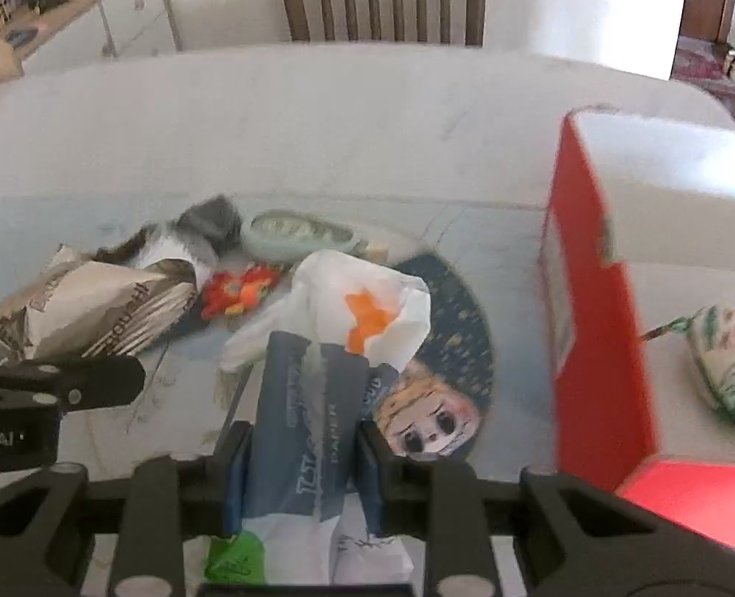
[request] Could you estimate how far the open red box near 598,319 is from the camera?
[A] 22.3 cm
[B] 14.8 cm
[C] 9.8 cm
[reply] [A] 22.3 cm
[request] In terms of distance from the camera, does the pale green dish near 295,231 exceed the white plastic bag near 356,304?
[A] Yes
[B] No
[reply] [A] Yes
[request] So is the cluttered sideboard near 86,1 further from the camera than 49 cm, would you say?
[A] No
[B] Yes
[reply] [B] Yes
[request] Please verify whether the lens is less than 20 cm from the round blue mat near 454,348.
[A] Yes
[B] No
[reply] [B] No
[request] Say whether the grey-blue tissue pack near 310,430 sits closer to the lens than the red-orange toy near 238,292 does.
[A] No
[B] Yes
[reply] [B] Yes
[request] The spot at pixel 422,480 and the white table near 319,113: how much farther off is the second one?
[A] 27.9 cm
[B] 39.7 cm
[reply] [B] 39.7 cm
